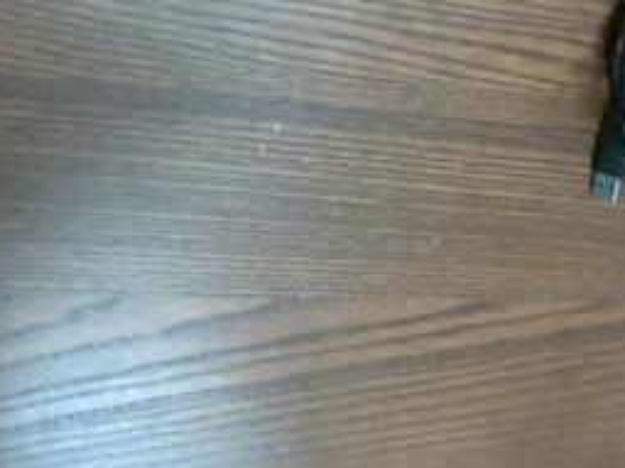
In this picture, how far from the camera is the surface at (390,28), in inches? 13.1 inches
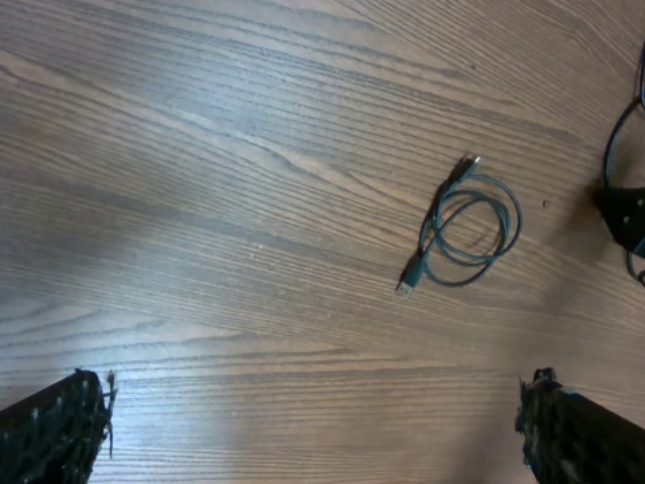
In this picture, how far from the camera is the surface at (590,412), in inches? 3.0 inches
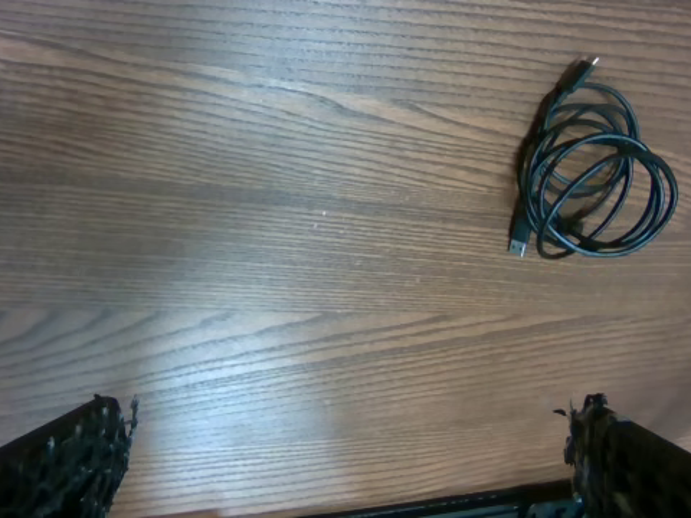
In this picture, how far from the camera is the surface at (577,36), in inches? 13.7 inches
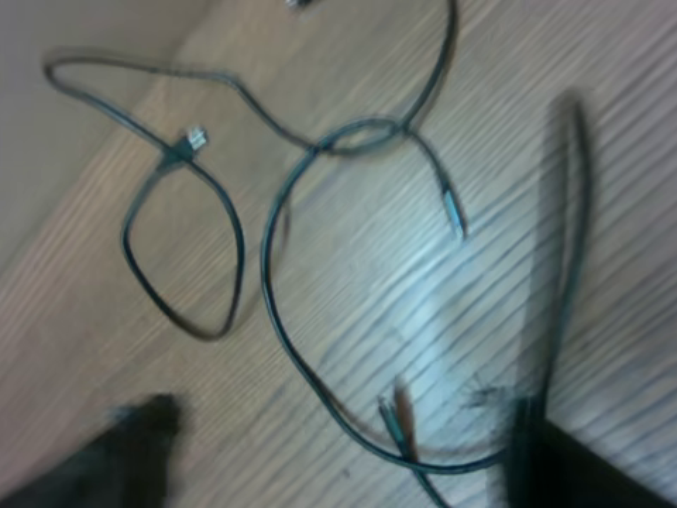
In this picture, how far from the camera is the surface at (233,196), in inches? 13.2 inches
